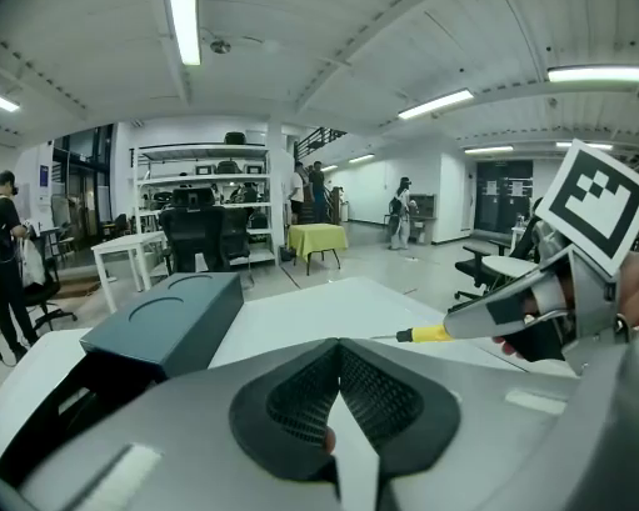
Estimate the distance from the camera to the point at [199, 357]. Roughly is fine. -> Approx. 0.2 meters
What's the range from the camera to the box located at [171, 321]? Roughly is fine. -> Approx. 0.2 meters
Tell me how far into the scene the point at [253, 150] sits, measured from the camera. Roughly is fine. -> Approx. 2.5 meters
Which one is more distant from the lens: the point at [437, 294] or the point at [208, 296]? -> The point at [437, 294]
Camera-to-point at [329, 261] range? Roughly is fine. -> Approx. 3.2 meters
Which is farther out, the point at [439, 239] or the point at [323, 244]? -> The point at [439, 239]
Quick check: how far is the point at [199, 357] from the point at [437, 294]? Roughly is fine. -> Approx. 2.3 meters
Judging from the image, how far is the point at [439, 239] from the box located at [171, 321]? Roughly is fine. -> Approx. 5.2 meters
